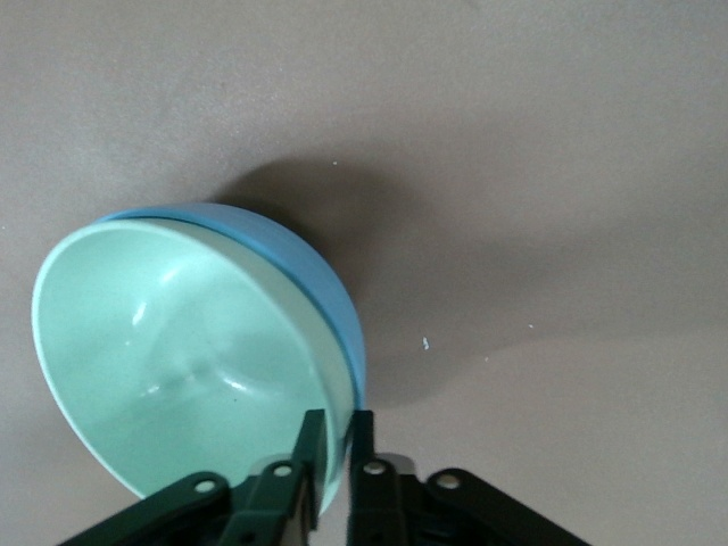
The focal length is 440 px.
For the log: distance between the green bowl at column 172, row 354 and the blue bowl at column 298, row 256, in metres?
Roughly 0.093 m.
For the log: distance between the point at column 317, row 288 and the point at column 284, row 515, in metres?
Roughly 0.075 m.
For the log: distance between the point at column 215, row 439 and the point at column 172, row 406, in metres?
Roughly 0.025 m.
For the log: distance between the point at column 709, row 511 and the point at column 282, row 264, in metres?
Roughly 0.241 m.
